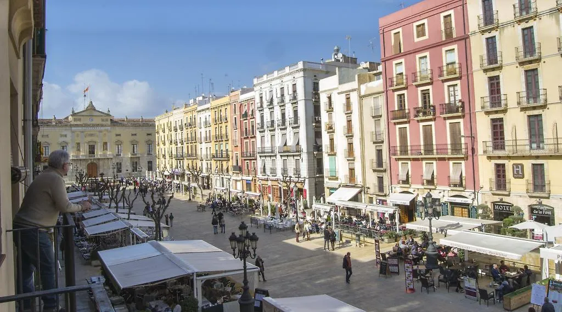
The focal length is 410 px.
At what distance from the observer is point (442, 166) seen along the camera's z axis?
28.3 meters

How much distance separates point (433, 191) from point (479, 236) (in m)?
11.9

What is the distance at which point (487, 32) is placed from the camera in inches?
1006

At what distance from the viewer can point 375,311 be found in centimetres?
1419

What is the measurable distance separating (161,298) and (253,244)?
12.9ft

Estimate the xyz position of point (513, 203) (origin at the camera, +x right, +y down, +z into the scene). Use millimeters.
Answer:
(13717, 2785, 24484)

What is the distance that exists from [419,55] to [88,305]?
84.6 feet

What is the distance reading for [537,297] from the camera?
42.4 feet

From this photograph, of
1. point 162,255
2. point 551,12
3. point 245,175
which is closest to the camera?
point 162,255

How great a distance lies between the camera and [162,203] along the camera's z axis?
27125 millimetres

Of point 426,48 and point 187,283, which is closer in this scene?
point 187,283

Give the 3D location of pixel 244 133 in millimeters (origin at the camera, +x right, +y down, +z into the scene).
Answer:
(-4434, -2734, 50406)

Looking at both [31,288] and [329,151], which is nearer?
[31,288]

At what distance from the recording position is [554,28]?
2250cm

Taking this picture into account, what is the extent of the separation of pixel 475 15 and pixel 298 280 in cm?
2001

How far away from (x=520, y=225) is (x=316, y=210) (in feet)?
51.6

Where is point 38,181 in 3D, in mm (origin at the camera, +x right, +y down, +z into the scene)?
(-2595, 276, 4434)

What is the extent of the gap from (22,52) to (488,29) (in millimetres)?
25362

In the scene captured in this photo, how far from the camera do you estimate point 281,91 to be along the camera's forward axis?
4300 centimetres

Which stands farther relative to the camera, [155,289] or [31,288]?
[155,289]

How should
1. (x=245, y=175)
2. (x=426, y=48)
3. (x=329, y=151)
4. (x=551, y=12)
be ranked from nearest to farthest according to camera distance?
(x=551, y=12), (x=426, y=48), (x=329, y=151), (x=245, y=175)

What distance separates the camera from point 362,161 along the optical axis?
110ft

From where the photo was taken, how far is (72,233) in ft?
12.2
